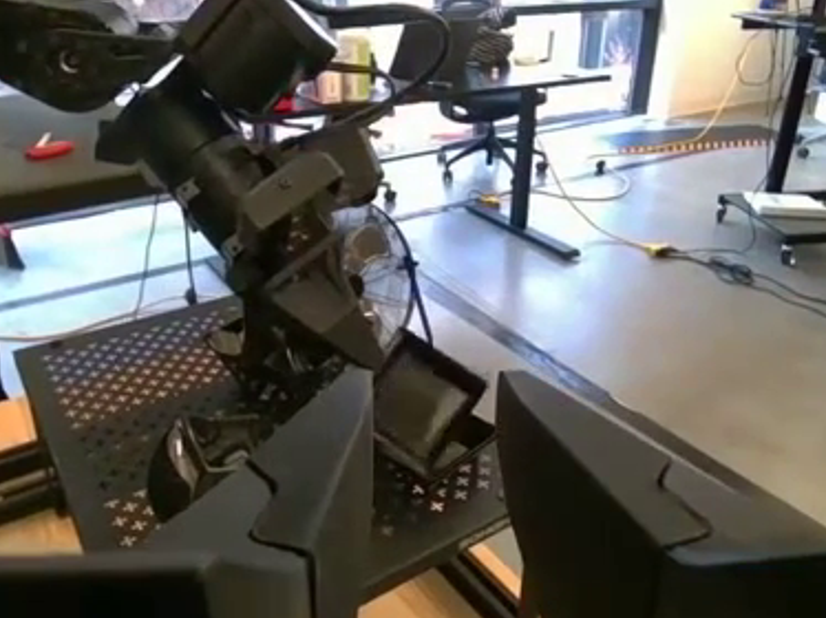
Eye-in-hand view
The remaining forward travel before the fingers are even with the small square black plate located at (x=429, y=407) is 9.8 in.
